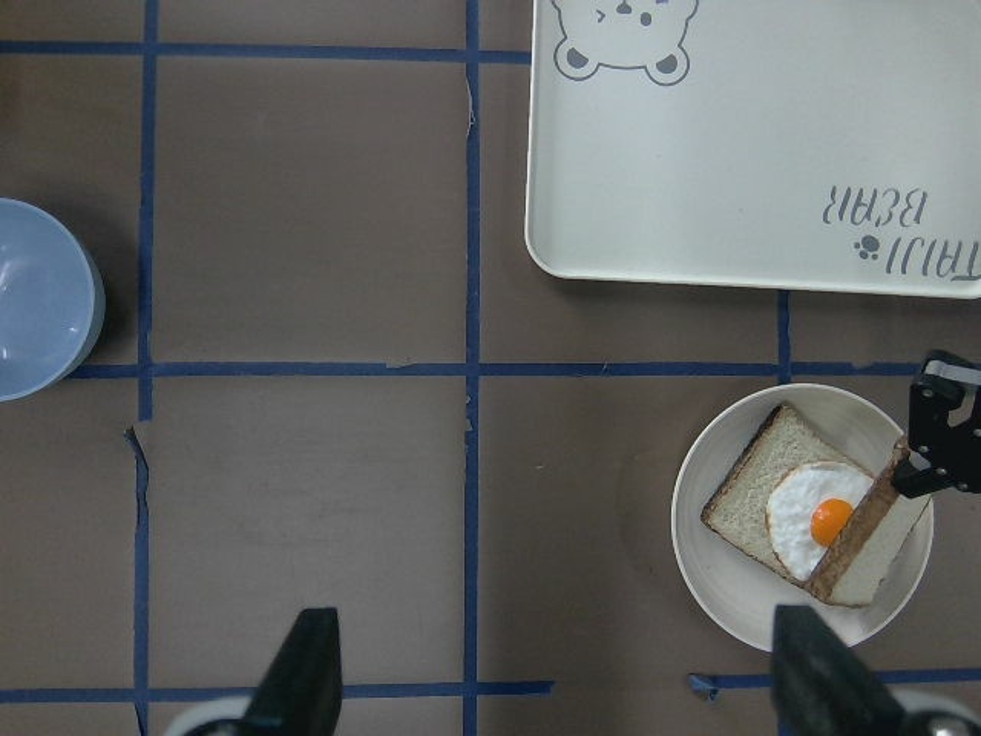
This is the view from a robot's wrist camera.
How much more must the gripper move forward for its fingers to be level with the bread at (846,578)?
Approx. 0.33 m.

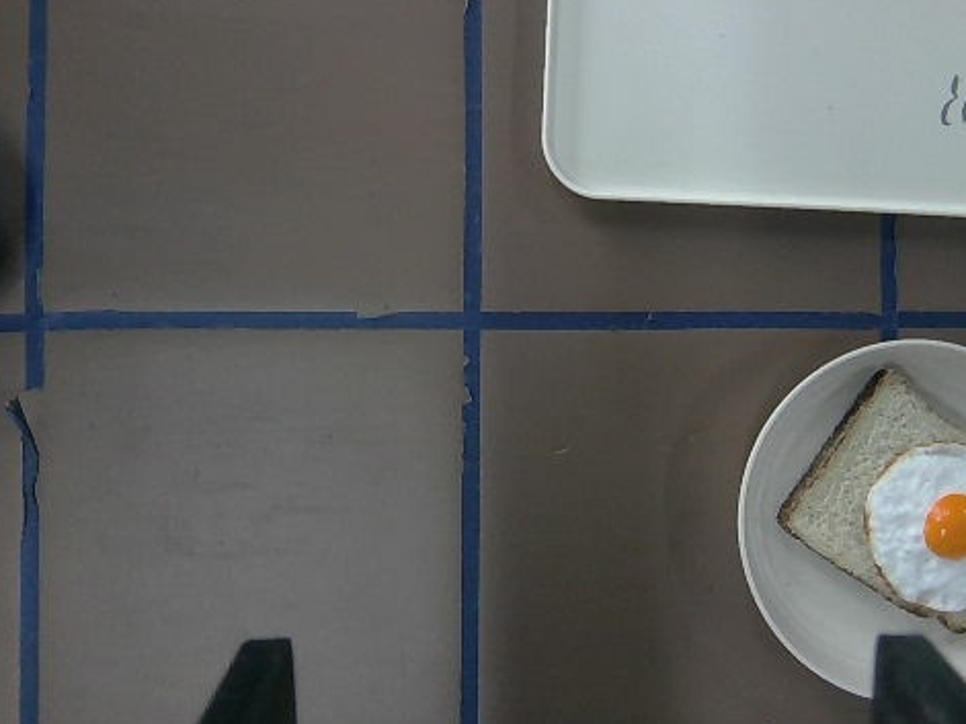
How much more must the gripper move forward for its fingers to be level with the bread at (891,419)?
Approx. 0.36 m.

